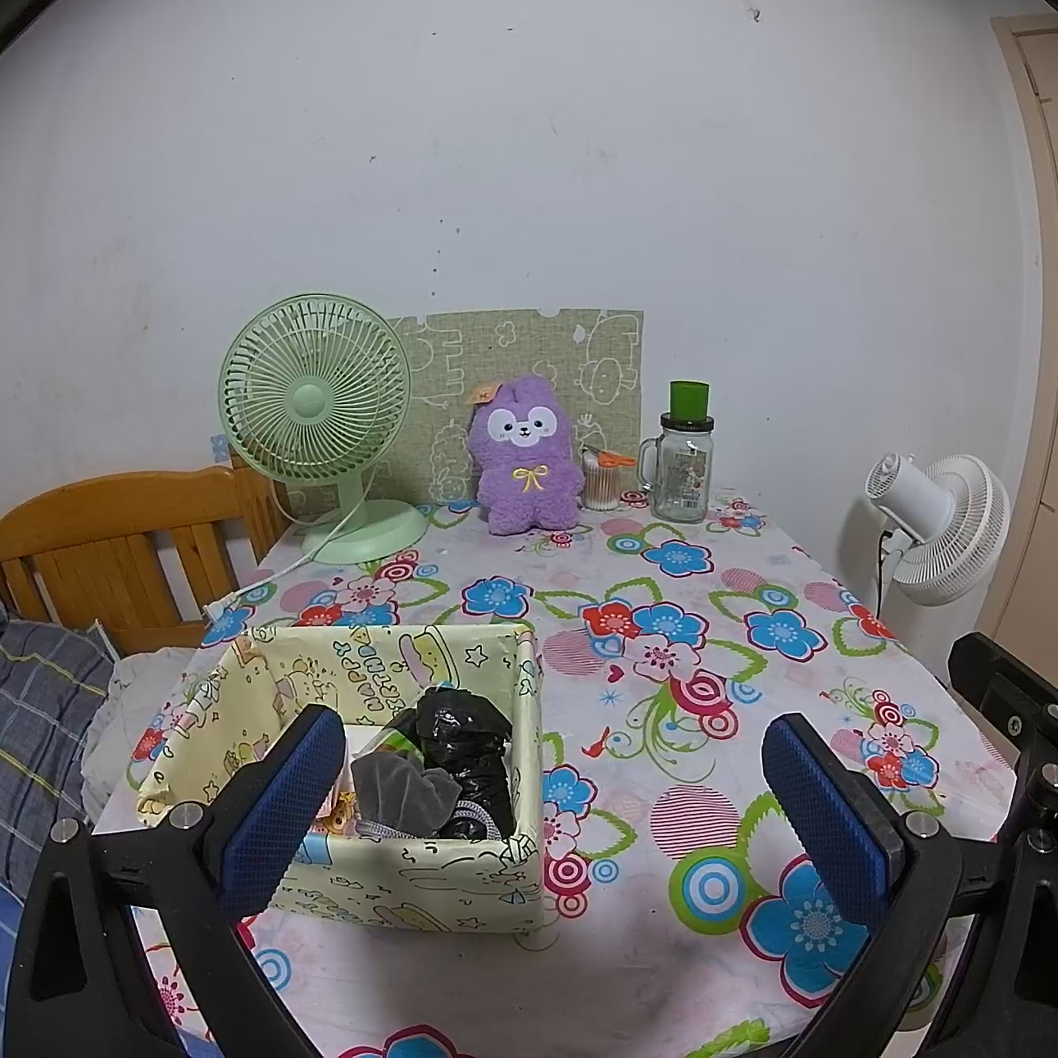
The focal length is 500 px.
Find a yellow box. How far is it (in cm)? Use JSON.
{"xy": [370, 671], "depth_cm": 30.3}
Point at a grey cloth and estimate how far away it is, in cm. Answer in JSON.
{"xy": [401, 796], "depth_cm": 21.0}
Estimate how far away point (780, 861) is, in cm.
23.7
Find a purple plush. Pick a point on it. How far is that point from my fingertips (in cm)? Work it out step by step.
Where the fingertips would meet: pixel (548, 697), depth ≈ 13.1 cm
Purple plush: pixel (519, 434), depth ≈ 63.3 cm
Forward = object depth − fingertip depth = 63.3 − 13.1 = 50.2 cm
Right of the fingertips ≈ -3.8 cm
Down from the fingertips ≈ -20.3 cm
Distance = √(forward² + right² + down²) = √(50.2² + (-3.8)² + (-20.3)²) = 54.3 cm
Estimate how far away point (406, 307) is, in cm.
62.4
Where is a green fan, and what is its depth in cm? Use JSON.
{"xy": [315, 375], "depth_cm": 44.6}
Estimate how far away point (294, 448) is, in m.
0.48
